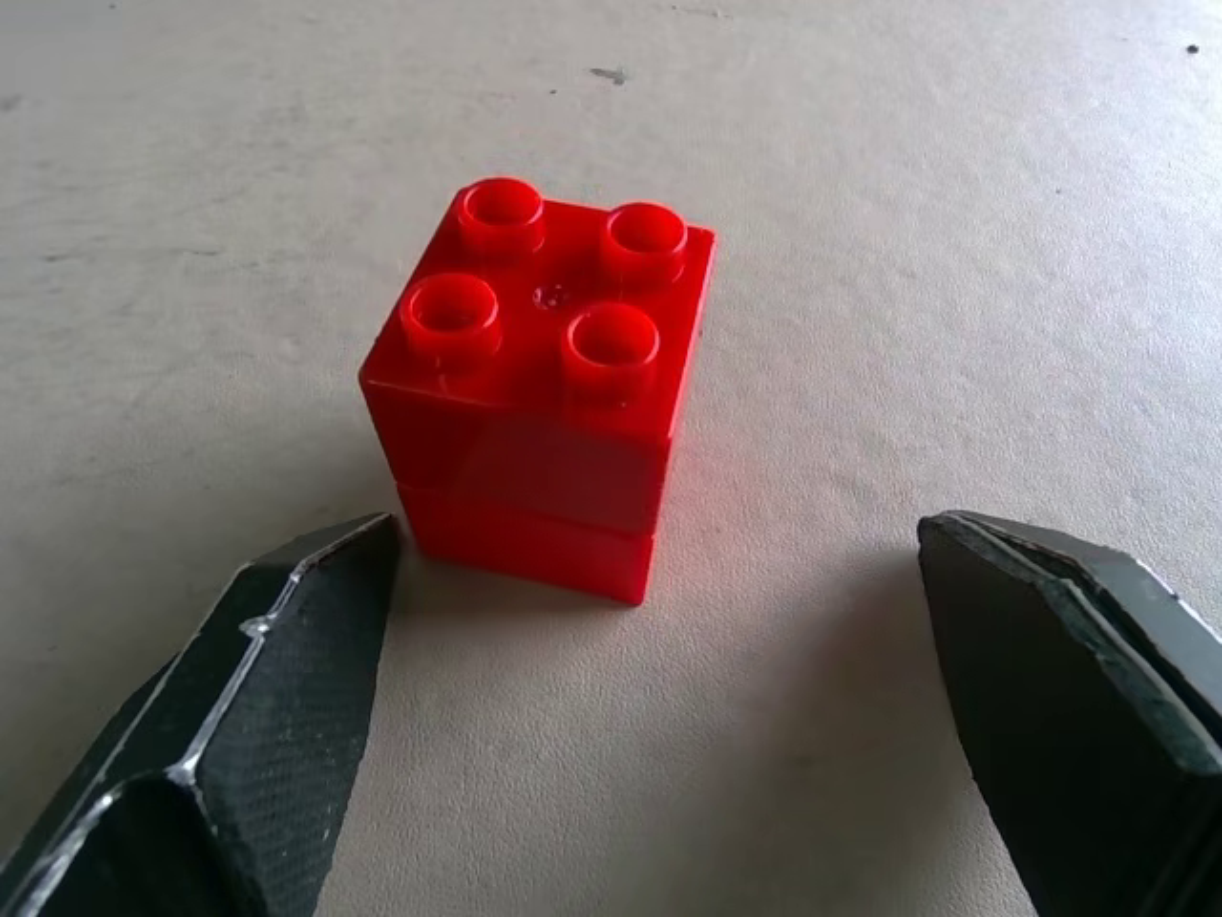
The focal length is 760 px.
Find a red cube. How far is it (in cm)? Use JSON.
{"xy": [524, 373], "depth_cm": 7.7}
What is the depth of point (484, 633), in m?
0.096
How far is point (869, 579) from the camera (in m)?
0.101
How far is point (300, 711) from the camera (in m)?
0.070
